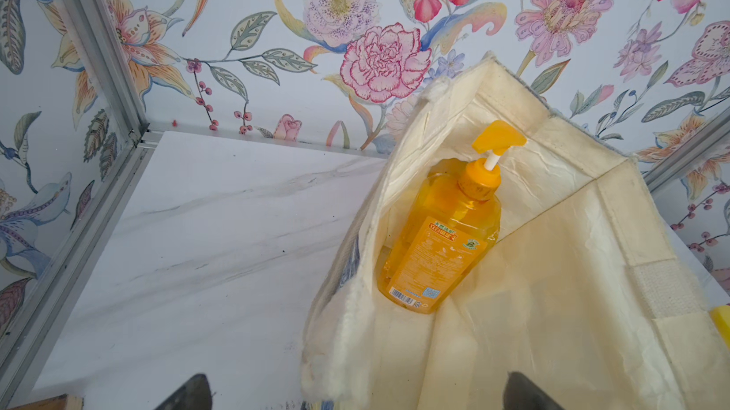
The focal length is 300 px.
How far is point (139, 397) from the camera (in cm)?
30.7
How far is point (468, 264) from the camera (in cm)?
31.7
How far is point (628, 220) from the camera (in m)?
0.22
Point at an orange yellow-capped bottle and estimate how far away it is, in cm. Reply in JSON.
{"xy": [450, 232], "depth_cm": 29.1}
